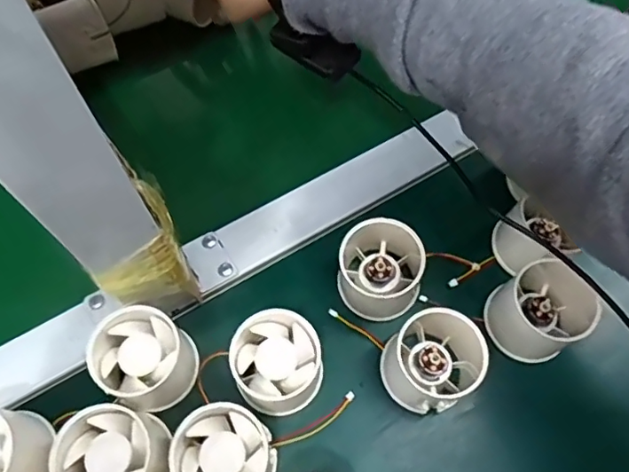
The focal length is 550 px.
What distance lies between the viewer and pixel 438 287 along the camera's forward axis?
375 mm

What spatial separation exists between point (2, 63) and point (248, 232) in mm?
242

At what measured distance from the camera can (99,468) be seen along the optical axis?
29.4cm

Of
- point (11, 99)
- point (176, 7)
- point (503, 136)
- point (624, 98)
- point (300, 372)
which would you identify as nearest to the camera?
point (11, 99)

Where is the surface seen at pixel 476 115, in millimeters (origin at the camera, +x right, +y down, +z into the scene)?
(87, -64, 293)

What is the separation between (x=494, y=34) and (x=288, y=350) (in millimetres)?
204

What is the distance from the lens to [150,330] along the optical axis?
325 millimetres

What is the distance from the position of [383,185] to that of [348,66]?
0.287 feet

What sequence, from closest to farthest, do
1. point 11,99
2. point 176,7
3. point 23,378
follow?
1. point 11,99
2. point 23,378
3. point 176,7

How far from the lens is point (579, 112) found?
24.5cm

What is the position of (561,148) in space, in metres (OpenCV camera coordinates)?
(0.117, -0.042, 0.259)

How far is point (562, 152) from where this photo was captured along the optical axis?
259 millimetres

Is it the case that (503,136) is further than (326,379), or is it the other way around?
(326,379)

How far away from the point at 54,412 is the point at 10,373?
0.151 ft

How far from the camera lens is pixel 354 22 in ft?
1.09

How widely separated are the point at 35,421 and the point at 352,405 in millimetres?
193

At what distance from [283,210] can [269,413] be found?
14.2 centimetres

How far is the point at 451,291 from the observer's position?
37.2 cm

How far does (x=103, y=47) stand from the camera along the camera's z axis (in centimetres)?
43.5

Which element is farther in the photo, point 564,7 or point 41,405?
point 41,405

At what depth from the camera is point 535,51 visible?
0.842 ft

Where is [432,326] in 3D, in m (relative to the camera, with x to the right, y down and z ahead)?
(0.080, 0.061, 0.369)
